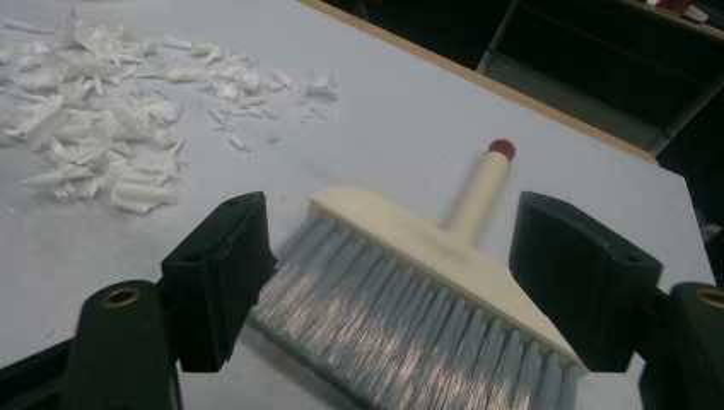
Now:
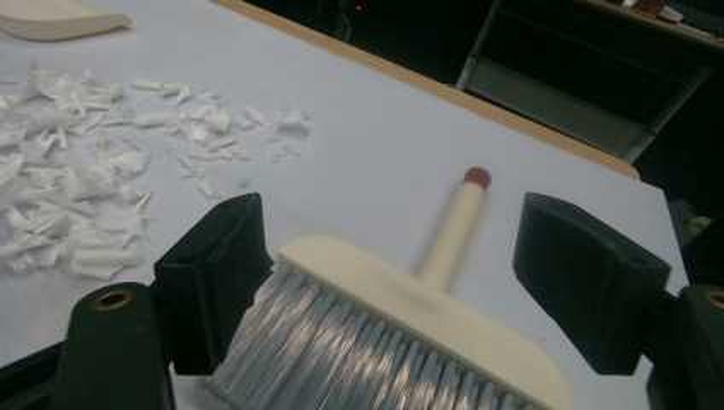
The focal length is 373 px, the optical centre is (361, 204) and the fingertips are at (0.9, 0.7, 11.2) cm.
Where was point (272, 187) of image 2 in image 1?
[300, 144]
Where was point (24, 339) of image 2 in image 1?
[67, 259]
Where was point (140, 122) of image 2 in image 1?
[173, 75]
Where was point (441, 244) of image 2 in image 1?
[467, 206]
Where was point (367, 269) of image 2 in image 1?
[397, 219]
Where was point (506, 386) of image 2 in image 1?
[532, 334]
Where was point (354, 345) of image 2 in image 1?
[381, 292]
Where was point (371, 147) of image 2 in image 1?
[396, 116]
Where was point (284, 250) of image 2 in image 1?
[316, 196]
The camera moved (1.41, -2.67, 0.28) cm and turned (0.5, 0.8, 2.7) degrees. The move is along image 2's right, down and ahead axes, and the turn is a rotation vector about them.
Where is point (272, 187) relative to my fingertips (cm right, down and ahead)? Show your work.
In image 1: (300, 144)
Lens distortion: small
With the camera's turn undone = (300, 144) rotated by (-0.5, -0.8, -2.7) degrees = (292, 150)
Parallax in y = 150 − 187 = -37 px
Pixels from centre = 150 − 204 = -54 px
Depth = (focal length × move down − pixels from centre × move ahead) / parallax = (373 × (-2.67) − (-54) × 0.28) / (-37) = (-995.91 − (-15.12)) / (-37) = -980.79 / (-37) = 26.5 cm
Right of the camera = (x − centre x) × depth / focal length = (272 − 361) × 26.5 / 373 = -6.3 cm
Down from the camera = (y − centre y) × depth / focal length = (187 − 204) × 26.5 / 373 = -1.2 cm
From the fingertips = (right, down, depth) − fingertips = (-6.3, -1.2, 26.5) − (0.9, 0.7, 11.2) = (-7.2, -1.9, 15.3) cm
Between the fingers? no
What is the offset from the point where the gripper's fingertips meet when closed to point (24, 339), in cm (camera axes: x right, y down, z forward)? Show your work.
In image 1: (67, 259)
Lens distortion: small
With the camera's turn undone = (67, 259) rotated by (-0.5, -0.8, -2.7) degrees = (61, 277)
Parallax in y = 277 − 339 = -62 px
Pixels from centre = 277 − 204 = 73 px
Depth = (focal length × move down − pixels from centre × move ahead) / parallax = (373 × (-2.67) − 73 × 0.28) / (-62) = (-995.91 − 20.44) / (-62) = -1016.35 / (-62) = 16.4 cm
Right of the camera = (x − centre x) × depth / focal length = (24 − 361) × 16.4 / 373 = -14.8 cm
Down from the camera = (y − centre y) × depth / focal length = (339 − 204) × 16.4 / 373 = 5.9 cm
From the fingertips = (right, down, depth) − fingertips = (-14.8, 5.9, 16.4) − (0.9, 0.7, 11.2) = (-15.7, 5.2, 5.2) cm
Between the fingers? no
